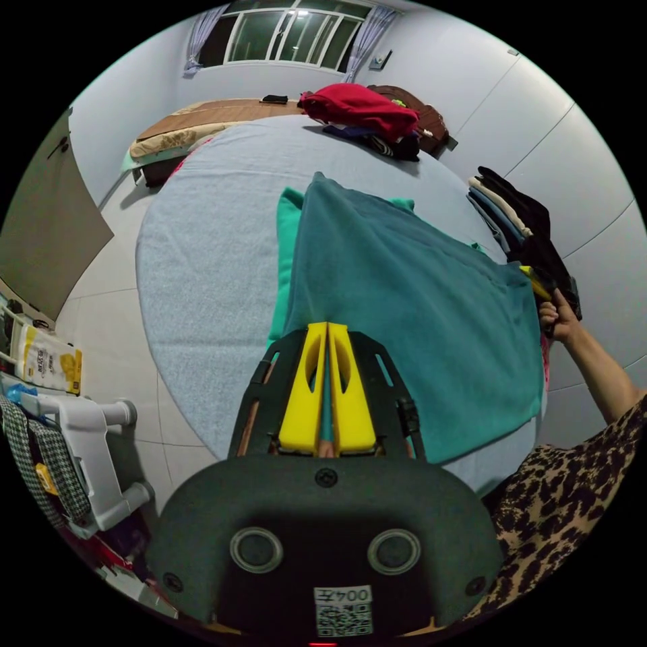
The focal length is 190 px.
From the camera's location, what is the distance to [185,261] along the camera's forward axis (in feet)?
0.495

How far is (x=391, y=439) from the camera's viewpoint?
61mm

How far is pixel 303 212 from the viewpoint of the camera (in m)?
0.185

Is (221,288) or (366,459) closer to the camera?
(366,459)

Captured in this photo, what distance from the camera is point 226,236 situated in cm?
17.2

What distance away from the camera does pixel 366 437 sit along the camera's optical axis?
0.063 metres

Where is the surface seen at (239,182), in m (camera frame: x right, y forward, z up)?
(-0.122, 0.201, 0.207)

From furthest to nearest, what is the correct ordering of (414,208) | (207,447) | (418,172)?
(418,172) > (414,208) > (207,447)

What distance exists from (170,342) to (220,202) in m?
0.179

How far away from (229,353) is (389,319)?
0.155 m

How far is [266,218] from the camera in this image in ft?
0.631

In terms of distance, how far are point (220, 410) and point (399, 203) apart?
35.5 centimetres

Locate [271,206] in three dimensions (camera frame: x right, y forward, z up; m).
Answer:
(-0.068, 0.201, 0.154)

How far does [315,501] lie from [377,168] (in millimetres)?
512

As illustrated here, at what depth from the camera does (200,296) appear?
0.482 feet

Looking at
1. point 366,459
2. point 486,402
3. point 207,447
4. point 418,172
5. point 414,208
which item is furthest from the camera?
point 418,172

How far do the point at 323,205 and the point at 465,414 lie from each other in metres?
0.308

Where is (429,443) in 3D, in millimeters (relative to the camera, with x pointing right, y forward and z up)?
(111, 167, -121)

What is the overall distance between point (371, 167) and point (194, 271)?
40.6 cm

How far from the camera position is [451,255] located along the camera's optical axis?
0.255 m

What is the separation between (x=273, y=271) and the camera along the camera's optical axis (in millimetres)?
174

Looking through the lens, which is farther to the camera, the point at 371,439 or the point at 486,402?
the point at 486,402

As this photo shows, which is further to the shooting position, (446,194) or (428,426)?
(446,194)
